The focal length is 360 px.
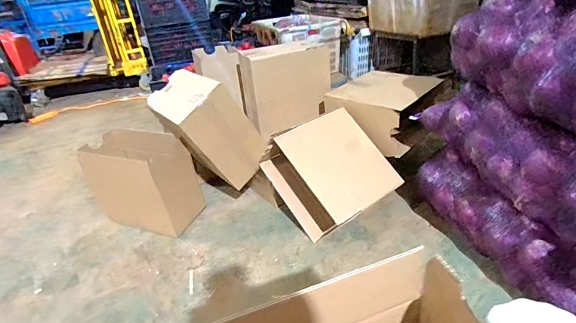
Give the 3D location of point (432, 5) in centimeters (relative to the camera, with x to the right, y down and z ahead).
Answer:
(70.3, -76.3, 173.7)

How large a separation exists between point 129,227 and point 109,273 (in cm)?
22.2

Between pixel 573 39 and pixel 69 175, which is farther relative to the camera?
pixel 69 175

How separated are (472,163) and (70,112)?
235.8 cm

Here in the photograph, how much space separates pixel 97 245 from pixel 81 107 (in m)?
1.468

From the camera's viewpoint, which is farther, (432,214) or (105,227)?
(105,227)

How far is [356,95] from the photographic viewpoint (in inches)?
49.89

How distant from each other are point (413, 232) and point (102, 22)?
2468mm

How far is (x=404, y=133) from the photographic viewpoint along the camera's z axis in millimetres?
1187

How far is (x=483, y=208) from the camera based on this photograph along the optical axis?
96.7cm

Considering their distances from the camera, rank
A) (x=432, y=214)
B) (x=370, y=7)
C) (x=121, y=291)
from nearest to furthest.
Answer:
(x=121, y=291) → (x=432, y=214) → (x=370, y=7)

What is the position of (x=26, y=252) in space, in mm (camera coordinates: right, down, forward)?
(-921, 322, 1254)

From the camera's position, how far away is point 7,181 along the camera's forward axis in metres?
1.695

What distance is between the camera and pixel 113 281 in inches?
43.05

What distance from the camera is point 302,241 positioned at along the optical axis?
3.812 ft

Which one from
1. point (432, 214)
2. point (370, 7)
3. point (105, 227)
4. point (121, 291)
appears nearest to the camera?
point (121, 291)

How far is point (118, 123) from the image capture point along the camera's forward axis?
2.315m

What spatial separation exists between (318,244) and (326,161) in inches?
10.61

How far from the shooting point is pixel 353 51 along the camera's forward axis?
231.0cm

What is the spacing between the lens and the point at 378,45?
2.304 m

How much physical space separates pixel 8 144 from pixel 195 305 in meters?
1.792

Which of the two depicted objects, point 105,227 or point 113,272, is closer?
point 113,272

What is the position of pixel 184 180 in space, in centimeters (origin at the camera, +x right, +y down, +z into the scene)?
(-38.4, 7.2, 132.7)
